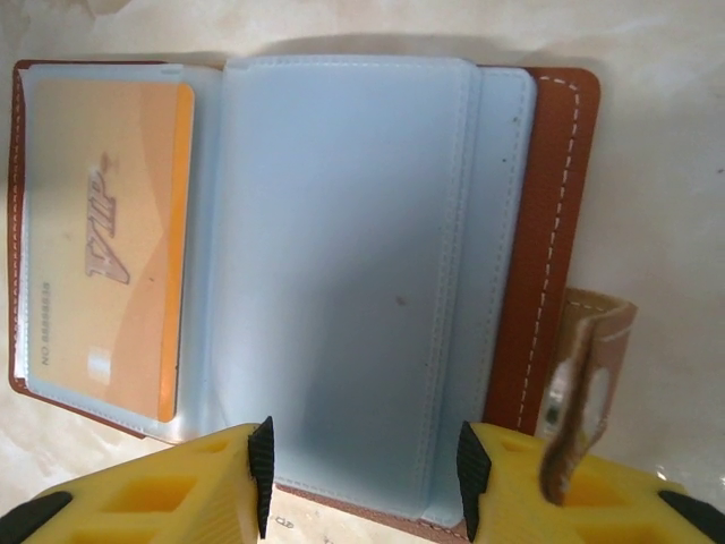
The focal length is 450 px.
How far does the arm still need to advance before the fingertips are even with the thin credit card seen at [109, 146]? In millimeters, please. 48 millimeters.
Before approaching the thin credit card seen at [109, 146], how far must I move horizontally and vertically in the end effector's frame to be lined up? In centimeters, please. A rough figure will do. Left: 7 centimeters, then up: 5 centimeters.
